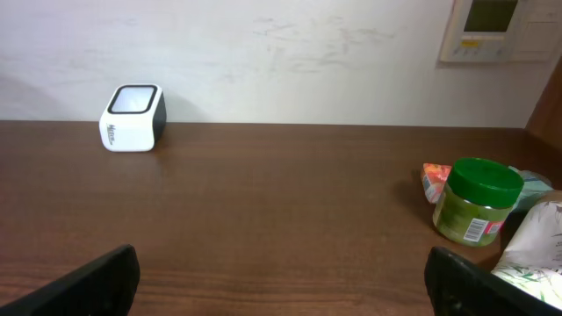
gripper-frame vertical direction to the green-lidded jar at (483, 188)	down
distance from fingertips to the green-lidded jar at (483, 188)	11.0 in
